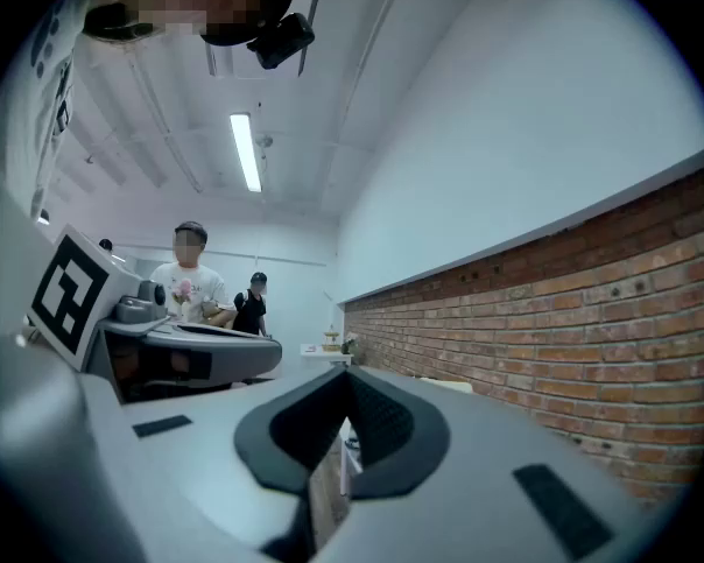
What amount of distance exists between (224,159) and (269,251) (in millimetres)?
1691

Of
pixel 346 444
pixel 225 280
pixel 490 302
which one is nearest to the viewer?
pixel 346 444

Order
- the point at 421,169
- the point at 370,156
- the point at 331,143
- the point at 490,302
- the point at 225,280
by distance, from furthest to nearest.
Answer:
the point at 225,280 → the point at 370,156 → the point at 331,143 → the point at 421,169 → the point at 490,302

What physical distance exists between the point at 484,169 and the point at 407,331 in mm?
1095

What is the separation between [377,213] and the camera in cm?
164.4

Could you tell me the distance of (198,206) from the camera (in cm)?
257.8

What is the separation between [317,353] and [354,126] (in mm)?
2553

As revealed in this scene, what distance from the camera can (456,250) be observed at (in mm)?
724

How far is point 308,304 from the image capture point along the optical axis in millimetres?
2915

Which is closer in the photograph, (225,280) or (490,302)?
(490,302)

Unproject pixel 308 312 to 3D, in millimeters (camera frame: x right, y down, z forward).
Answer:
(-737, 530, 2892)

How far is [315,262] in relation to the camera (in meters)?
3.076

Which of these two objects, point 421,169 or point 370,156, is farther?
point 370,156

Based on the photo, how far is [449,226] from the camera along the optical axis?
77.0 cm

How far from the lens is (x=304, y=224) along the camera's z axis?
3148 mm

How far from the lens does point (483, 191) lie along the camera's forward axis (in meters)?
0.576

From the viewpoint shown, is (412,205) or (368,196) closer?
(412,205)

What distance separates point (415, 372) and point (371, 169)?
83.22 inches

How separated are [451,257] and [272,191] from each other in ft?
10.012

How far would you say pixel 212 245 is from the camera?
8.486ft

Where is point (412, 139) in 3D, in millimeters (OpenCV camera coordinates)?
(448, -1066, 1072)

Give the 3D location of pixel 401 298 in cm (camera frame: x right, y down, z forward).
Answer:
(39.9, 14.1, 138.5)

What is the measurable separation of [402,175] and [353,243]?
1192 mm
